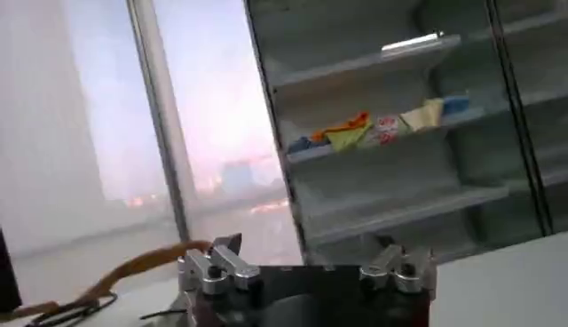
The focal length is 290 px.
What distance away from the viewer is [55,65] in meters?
1.841

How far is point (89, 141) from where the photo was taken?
6.035ft

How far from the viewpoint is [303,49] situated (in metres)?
1.660

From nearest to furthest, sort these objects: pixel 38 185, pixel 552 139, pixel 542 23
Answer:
pixel 542 23, pixel 552 139, pixel 38 185

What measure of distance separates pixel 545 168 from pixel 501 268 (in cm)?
116.6

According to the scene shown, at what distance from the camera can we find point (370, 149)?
5.270 feet

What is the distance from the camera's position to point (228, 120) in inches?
72.41

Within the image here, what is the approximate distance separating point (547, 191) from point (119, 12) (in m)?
2.466

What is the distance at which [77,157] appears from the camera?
1.837m

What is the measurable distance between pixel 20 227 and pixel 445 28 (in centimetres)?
269.9

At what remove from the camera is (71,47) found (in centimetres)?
184.4

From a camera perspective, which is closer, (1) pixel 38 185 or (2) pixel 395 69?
(2) pixel 395 69

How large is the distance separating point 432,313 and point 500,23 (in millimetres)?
1254

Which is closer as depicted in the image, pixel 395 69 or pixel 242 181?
pixel 395 69

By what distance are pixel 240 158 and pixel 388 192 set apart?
89.5 centimetres

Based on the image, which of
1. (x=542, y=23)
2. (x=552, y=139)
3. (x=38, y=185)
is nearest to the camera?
(x=542, y=23)

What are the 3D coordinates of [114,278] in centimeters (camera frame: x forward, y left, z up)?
(143.3, 83.9, -54.9)

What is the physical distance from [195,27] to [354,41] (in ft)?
3.249

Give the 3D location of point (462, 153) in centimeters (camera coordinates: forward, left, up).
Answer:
(155.7, -95.2, 7.4)

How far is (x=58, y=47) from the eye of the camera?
184.3 cm

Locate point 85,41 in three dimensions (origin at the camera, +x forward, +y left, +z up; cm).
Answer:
(184.6, 126.8, 79.9)

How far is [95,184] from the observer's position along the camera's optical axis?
6.038 ft
